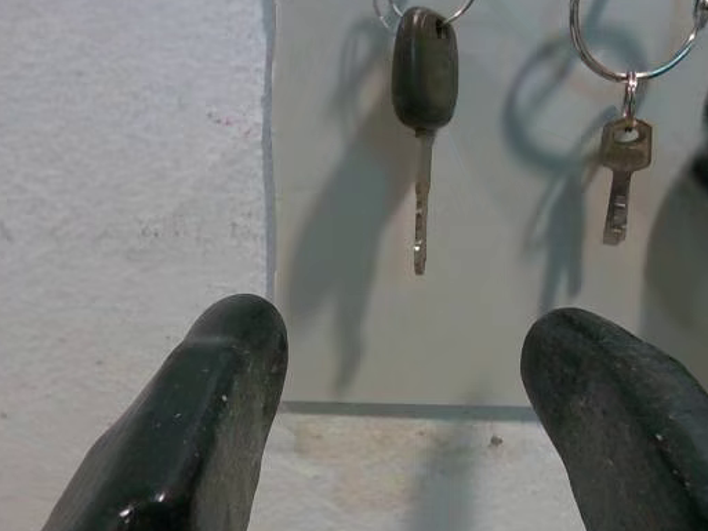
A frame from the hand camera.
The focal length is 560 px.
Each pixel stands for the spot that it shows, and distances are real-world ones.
How far does the point at (681, 277) sit from the point at (257, 208)?
15.7 cm
Give me the direct distance from the point at (348, 313) to the point at (86, 464).
14.9 cm
is the camera less than 10 cm away from the point at (257, 208)
(Y/N)
N
So how far away from us is the point at (681, 277) in this picture?
20.3 cm
Give me the direct distance from the point at (42, 144) to the point at (358, 90).
11.3 cm
Which is further into the scene, the point at (86, 464) or the point at (42, 144)?
the point at (42, 144)
Looking at this photo, what's the depth of the point at (621, 359)?
7.6 cm
